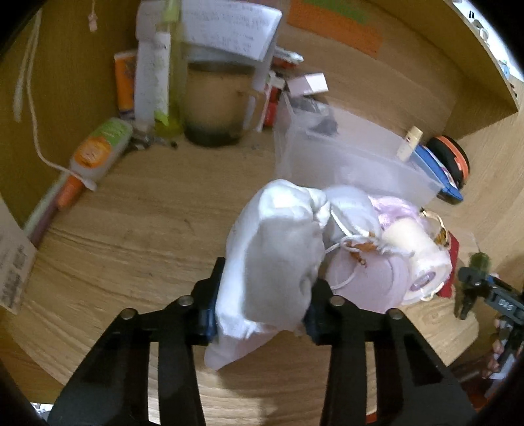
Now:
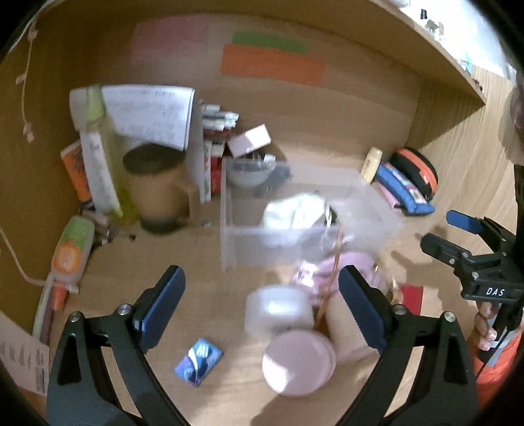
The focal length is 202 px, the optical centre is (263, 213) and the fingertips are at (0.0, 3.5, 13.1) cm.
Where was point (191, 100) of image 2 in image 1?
[278, 19]
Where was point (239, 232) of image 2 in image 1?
[308, 132]
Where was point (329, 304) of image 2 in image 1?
[391, 231]
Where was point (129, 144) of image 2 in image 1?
[194, 55]
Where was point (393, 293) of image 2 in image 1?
[444, 234]
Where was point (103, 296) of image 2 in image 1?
[126, 197]
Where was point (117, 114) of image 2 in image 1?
[191, 22]
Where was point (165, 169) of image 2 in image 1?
[235, 75]
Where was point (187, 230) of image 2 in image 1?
[236, 148]
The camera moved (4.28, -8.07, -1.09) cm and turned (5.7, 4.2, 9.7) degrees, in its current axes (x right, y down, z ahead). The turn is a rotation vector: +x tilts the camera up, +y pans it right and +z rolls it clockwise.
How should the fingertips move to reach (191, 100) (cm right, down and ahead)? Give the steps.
In image 1: (278, 19)
Lens distortion: too large to triangulate
Depth ≈ 17.2 cm
Right of the camera ≈ -7.3 cm
Down from the camera ≈ -11.4 cm
From the fingertips = (right, down, depth) - fingertips = (-7.3, -11.4, 17.2) - (0.0, 3.5, 13.1) = (-7.3, -14.9, 4.1) cm
Between the fingers? no
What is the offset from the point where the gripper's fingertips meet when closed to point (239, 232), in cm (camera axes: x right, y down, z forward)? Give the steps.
In image 1: (308, 132)
Lens distortion: small
Corrected for the turn = (308, 132) rotated by (-5.7, -4.2, -9.7) degrees = (280, 150)
Disparity in y = 150 - 232 = -82 px
Pixels from centre = 150 - 213 = -63 px
Depth = (focal length · move down - pixels from centre · move ahead) / disparity = (202 · (-8.07) - (-63) · (-1.09)) / (-82) = (-1630.14 - 68.67) / (-82) = -1698.81 / (-82) = 20.7 cm
Right of the camera = (x - centre x) · depth / focal length = (239 - 263) · 20.7 / 202 = -2.5 cm
Down from the camera = (y - centre y) · depth / focal length = (232 - 213) · 20.7 / 202 = 1.9 cm
From the fingertips = (right, down, depth) - fingertips = (-2.5, 1.9, 20.7) - (0.0, 3.5, 13.1) = (-2.5, -1.6, 7.6) cm
Between the fingers? no
